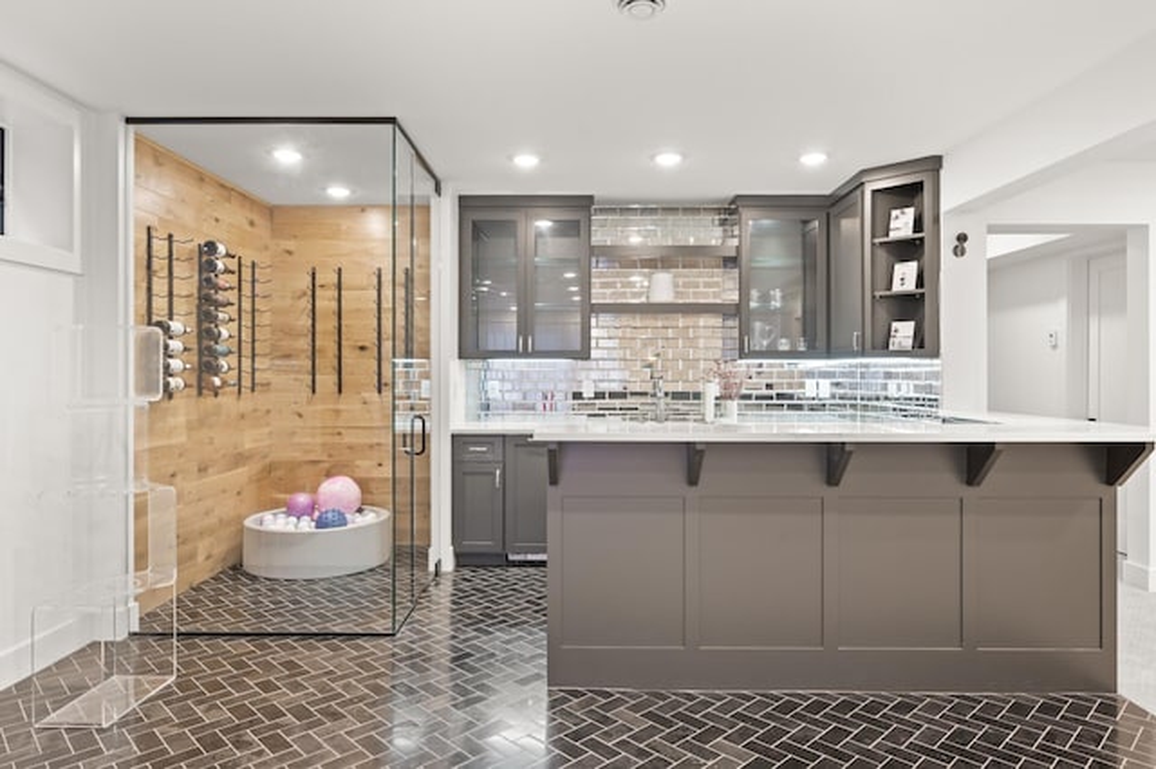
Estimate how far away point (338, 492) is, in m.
4.746
